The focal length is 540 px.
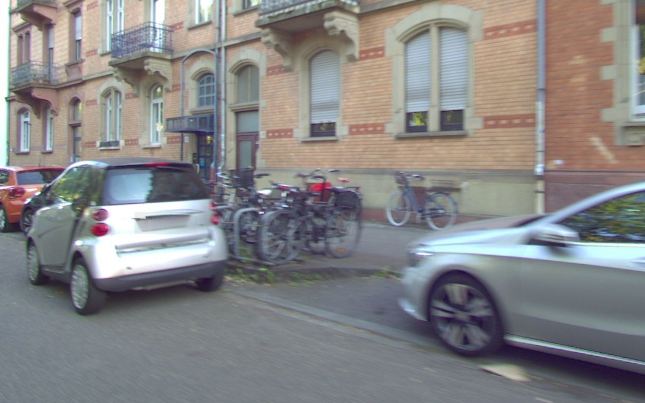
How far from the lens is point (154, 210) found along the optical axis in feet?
18.7

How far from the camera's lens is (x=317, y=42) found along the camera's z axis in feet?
42.8

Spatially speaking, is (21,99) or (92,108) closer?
(92,108)

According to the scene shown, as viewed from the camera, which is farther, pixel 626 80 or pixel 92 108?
pixel 92 108

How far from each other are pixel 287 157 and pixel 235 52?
12.2 ft

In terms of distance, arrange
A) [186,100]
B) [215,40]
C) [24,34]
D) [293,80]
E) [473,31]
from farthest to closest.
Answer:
[24,34] > [186,100] > [215,40] > [293,80] > [473,31]

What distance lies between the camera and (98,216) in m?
5.46

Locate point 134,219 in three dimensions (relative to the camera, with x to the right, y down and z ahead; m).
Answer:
(-1.88, 0.16, 5.59)

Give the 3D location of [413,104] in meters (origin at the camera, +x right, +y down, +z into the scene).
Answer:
(1.95, -2.01, 11.43)

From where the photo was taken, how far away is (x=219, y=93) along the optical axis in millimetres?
15864

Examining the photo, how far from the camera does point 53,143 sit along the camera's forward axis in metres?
24.9

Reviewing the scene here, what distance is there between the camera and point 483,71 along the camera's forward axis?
10006mm

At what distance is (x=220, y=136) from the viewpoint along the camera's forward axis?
52.4ft

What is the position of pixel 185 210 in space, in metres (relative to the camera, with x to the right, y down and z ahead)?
(-1.46, 0.08, 5.94)

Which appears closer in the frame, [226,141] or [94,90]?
[226,141]

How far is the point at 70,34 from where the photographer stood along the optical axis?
2347 centimetres

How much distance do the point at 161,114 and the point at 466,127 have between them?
12058mm

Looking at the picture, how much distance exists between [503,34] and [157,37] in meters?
13.0

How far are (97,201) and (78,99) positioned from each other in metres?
19.8

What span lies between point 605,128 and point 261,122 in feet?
28.6

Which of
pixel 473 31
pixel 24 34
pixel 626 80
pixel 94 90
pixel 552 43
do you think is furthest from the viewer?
pixel 24 34

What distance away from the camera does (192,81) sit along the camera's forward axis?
17.0 m

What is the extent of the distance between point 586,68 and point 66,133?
21602mm
